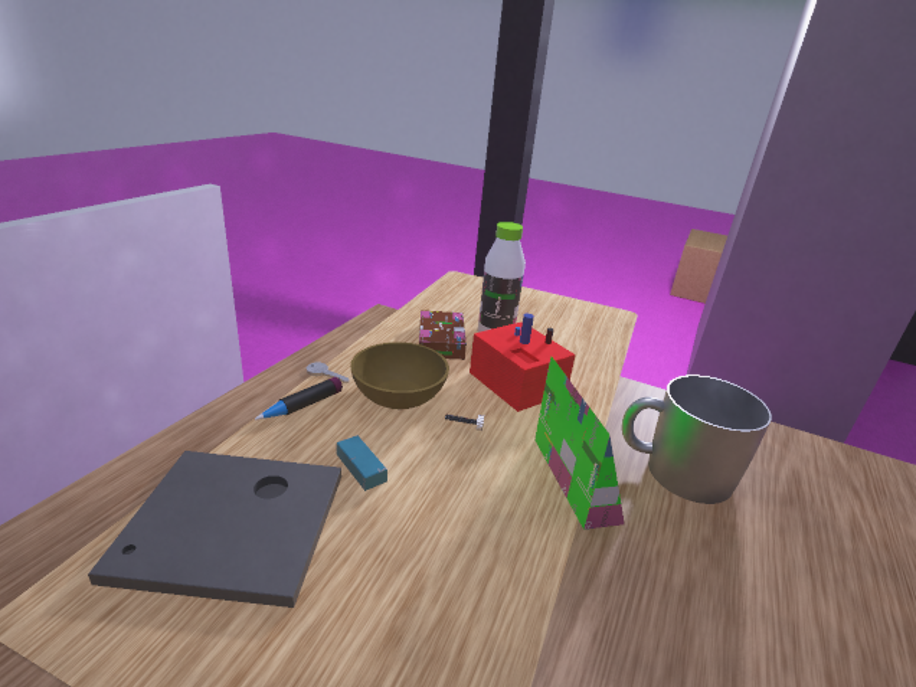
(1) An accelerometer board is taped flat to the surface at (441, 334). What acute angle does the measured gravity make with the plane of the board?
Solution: around 89 degrees
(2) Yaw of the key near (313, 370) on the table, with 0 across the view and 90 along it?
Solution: around 37 degrees
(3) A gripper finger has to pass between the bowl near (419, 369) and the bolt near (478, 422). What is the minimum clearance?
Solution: around 0.8 in
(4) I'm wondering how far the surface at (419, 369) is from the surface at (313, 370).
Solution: around 4.4 in
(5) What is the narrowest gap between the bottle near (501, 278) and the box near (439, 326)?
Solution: around 0.8 in
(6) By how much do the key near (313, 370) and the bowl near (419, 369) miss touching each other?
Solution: around 0.8 in
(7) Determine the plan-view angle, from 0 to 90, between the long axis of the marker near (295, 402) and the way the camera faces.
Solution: around 40 degrees
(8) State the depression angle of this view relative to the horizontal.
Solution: around 28 degrees
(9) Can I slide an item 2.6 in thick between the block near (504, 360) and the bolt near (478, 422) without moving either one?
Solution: no
